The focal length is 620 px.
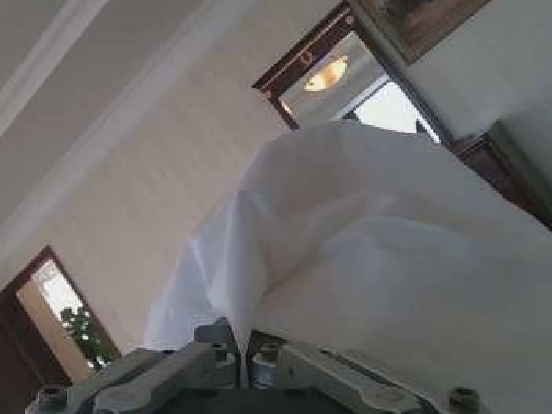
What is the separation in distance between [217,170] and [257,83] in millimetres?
637

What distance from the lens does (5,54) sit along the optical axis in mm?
2841

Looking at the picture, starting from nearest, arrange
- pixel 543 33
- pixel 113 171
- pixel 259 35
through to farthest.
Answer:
pixel 543 33, pixel 259 35, pixel 113 171

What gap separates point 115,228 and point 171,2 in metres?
1.73

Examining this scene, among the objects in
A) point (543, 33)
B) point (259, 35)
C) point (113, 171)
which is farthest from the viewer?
point (113, 171)

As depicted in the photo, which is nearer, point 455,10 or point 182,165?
point 455,10

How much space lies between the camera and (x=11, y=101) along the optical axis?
10.386ft

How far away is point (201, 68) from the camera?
147.64 inches

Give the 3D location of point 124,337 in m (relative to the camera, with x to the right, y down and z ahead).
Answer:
(-1.124, 0.974, 4.499)

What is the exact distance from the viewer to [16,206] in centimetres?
451.1

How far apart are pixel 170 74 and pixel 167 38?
246 millimetres

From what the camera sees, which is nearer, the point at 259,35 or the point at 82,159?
the point at 259,35

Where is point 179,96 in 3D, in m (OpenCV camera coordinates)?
(-0.613, -0.703, 3.857)

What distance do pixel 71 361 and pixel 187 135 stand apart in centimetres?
242.6

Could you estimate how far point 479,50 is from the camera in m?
3.13

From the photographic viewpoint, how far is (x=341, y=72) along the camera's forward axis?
3.39 metres

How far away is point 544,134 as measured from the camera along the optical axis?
3.11m

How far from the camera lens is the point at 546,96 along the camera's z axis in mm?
3065

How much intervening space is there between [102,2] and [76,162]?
5.581ft

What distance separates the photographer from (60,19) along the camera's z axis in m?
2.89

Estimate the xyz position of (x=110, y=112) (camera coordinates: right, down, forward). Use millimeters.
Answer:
(-1103, -634, 4009)

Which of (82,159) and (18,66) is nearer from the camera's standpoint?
(18,66)

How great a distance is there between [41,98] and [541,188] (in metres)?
2.55
